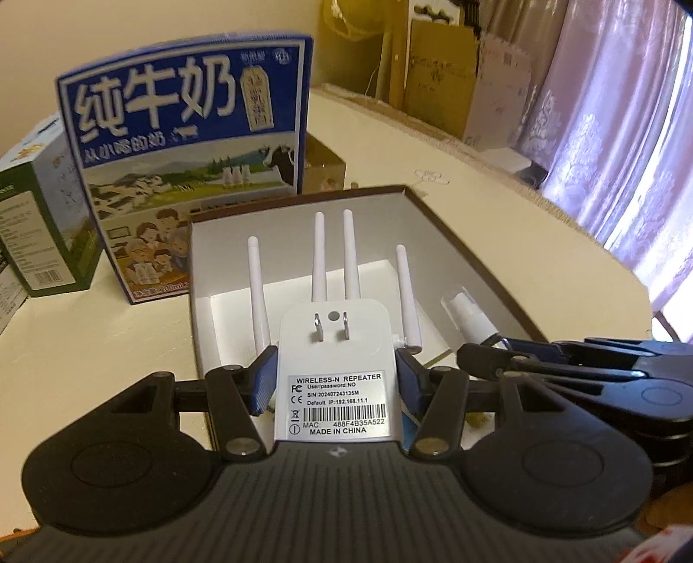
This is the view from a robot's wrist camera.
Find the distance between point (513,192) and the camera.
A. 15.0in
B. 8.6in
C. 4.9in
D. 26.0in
D.
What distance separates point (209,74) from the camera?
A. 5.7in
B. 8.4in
B.
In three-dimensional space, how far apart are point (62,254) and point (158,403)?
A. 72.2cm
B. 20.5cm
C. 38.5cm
C.
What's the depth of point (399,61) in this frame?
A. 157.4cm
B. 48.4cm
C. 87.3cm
C.
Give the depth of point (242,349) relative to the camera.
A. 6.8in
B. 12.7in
B.
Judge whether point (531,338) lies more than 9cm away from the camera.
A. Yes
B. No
A.
